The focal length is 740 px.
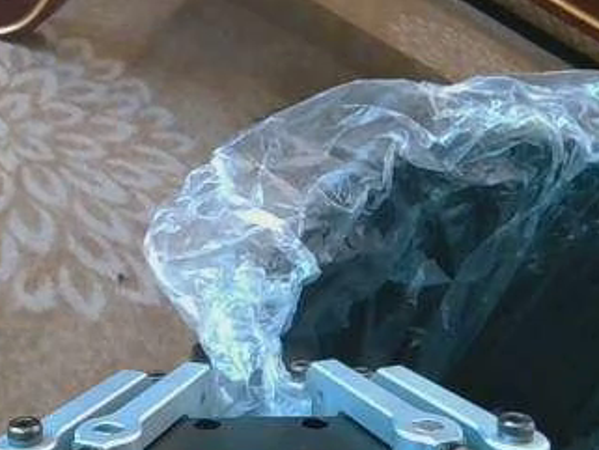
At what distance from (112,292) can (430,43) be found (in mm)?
1082

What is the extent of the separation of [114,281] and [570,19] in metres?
0.46

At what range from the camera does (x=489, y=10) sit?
1.92 metres

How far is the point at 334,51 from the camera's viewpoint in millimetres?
1210

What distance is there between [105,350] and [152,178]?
226mm

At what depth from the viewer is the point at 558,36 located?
74.78 inches

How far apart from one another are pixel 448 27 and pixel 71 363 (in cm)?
134.4

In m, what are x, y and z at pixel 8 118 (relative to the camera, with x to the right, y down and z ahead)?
(-0.276, -0.101, 0.666)

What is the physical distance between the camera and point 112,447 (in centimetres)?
14.5

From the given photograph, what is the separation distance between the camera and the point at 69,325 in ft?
1.77

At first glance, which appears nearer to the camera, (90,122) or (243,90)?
(90,122)

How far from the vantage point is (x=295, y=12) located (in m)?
1.25

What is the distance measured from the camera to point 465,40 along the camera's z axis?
5.378 feet

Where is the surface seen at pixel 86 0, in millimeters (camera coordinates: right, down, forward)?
(-272, -287, 904)

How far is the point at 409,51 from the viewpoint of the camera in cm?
139.9
